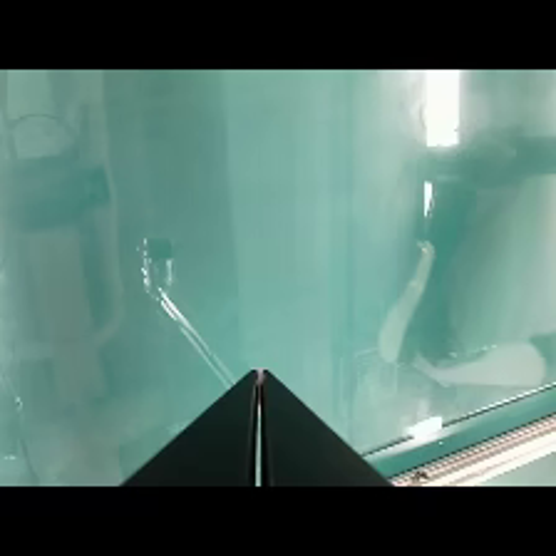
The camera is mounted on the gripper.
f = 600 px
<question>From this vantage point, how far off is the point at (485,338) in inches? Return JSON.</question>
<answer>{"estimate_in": 17.8}</answer>
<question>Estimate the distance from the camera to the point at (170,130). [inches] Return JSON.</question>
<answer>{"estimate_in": 12.0}</answer>
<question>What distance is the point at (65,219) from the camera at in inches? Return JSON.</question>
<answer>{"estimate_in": 11.8}</answer>
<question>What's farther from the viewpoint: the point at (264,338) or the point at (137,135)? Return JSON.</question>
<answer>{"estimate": "point at (264,338)"}</answer>
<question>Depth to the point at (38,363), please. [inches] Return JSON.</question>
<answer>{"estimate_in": 12.6}</answer>
